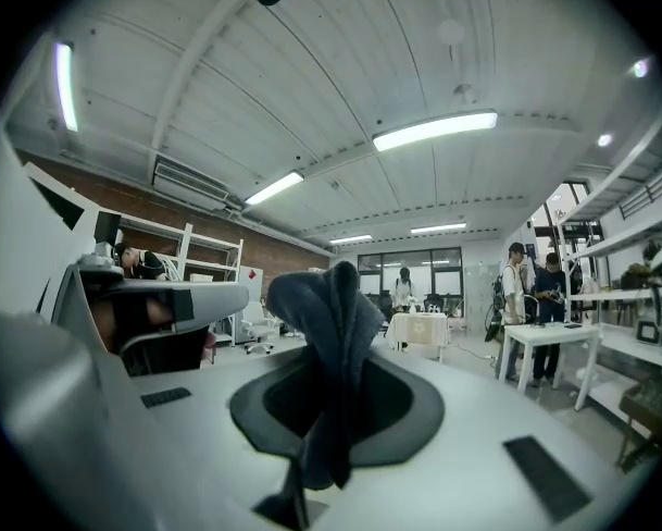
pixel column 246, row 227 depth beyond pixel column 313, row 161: 1.58 m.
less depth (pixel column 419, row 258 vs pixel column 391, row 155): Pixel column 391, row 155.
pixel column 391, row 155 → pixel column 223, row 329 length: 4.25 m.
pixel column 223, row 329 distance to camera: 2.94 m.
